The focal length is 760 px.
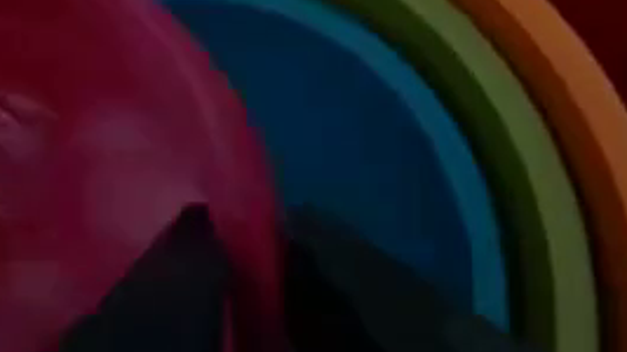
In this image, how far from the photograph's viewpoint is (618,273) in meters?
0.143

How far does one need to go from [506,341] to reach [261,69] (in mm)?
116

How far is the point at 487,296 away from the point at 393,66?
4.9 cm

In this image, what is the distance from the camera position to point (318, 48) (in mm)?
169

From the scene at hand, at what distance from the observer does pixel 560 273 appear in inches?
5.80

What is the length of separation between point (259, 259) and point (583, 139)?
0.244 feet

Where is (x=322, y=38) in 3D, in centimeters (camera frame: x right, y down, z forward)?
(0.2, -3.0, 16.8)

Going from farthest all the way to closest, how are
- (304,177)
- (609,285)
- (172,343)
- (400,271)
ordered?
(304,177)
(609,285)
(400,271)
(172,343)

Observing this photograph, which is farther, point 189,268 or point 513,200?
point 513,200

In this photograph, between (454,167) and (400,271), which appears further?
(454,167)

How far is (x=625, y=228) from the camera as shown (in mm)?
141

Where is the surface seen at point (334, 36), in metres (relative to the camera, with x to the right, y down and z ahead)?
(0.004, -0.030, 0.167)

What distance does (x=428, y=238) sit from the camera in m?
0.167

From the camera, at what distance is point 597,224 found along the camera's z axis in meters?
0.147

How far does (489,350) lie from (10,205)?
0.111 metres

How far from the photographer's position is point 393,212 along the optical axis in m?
0.172

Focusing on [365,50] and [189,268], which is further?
[365,50]

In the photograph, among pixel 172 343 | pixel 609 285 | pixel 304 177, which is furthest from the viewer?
pixel 304 177

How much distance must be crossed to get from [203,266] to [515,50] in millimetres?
92

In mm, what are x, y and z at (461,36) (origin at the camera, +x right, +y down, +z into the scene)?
(29, -28, 157)

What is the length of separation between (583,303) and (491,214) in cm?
2.3

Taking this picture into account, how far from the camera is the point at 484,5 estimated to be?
154mm

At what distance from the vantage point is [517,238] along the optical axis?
0.510ft
